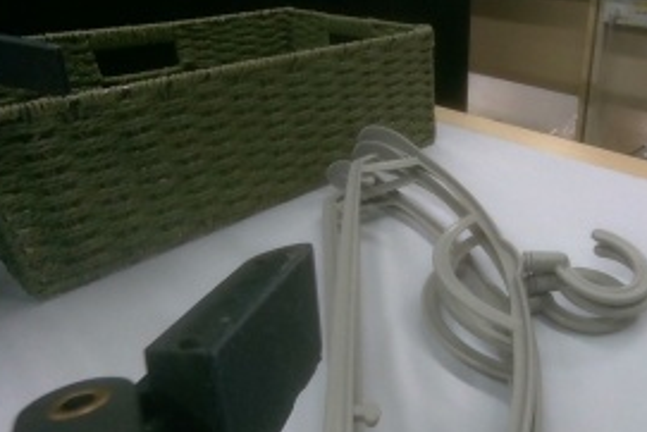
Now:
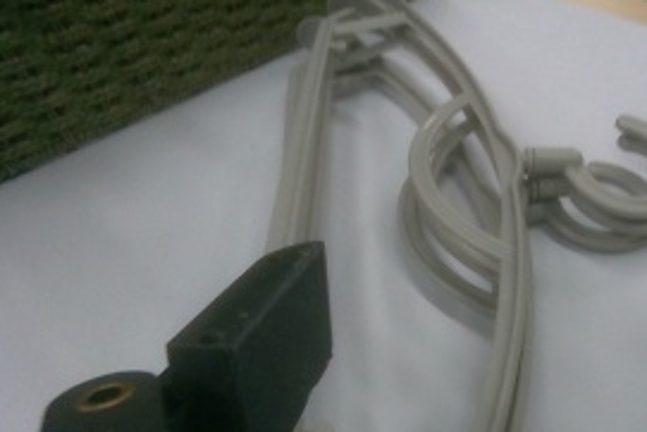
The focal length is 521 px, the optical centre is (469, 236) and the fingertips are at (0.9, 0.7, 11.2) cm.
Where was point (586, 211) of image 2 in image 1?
[573, 300]
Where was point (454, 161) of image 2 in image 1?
[464, 267]
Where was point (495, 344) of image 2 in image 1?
[514, 391]
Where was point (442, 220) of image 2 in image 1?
[462, 300]
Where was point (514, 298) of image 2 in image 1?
[526, 357]
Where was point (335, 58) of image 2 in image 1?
[363, 190]
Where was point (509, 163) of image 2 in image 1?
[512, 262]
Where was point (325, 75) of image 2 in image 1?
[359, 200]
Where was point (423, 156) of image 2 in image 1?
[444, 255]
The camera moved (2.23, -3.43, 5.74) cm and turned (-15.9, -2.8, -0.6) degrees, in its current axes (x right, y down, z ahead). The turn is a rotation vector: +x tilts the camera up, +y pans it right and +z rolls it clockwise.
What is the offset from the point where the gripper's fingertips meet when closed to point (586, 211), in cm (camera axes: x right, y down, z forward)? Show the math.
In image 1: (573, 300)
Lens distortion: small
With the camera's turn undone = (573, 300) rotated by (15.9, 2.8, 0.6) degrees = (601, 156)
Disparity in y = 156 - 211 = -55 px
Pixels from centre = 156 - 236 = -80 px
Depth = (focal length * move down - pixels from centre * move ahead) / disparity = (521 * (-3.43) - (-80) * 5.74) / (-55) = (-1787.03 - (-459.2)) / (-55) = -1327.83 / (-55) = 24.1 cm
Right of the camera = (x - centre x) * depth / focal length = (586 - 469) * 24.1 / 521 = 5.4 cm
Down from the camera = (y - centre y) * depth / focal length = (211 - 236) * 24.1 / 521 = -1.2 cm
Offset = (right, down, depth) - fingertips = (5.4, -1.2, 24.1) - (0.9, 0.7, 11.2) = (4.5, -1.9, 12.9) cm
Would the fingertips close on that exact spot? no
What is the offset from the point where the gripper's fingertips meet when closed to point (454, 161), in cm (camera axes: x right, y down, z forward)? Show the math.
In image 1: (464, 267)
Lens distortion: small
With the camera's turn undone = (464, 267) rotated by (15.9, 2.8, 0.6) degrees = (490, 121)
Disparity in y = 121 - 161 = -40 px
Pixels from centre = 121 - 236 = -115 px
Depth = (focal length * move down - pixels from centre * move ahead) / disparity = (521 * (-3.43) - (-115) * 5.74) / (-40) = (-1787.03 - (-660.1)) / (-40) = -1126.93 / (-40) = 28.2 cm
Right of the camera = (x - centre x) * depth / focal length = (454 - 469) * 28.2 / 521 = -0.8 cm
Down from the camera = (y - centre y) * depth / focal length = (161 - 236) * 28.2 / 521 = -4.1 cm
Offset = (right, down, depth) - fingertips = (-0.8, -4.1, 28.2) - (0.9, 0.7, 11.2) = (-1.7, -4.8, 17.0) cm
Would the fingertips close on that exact spot? no
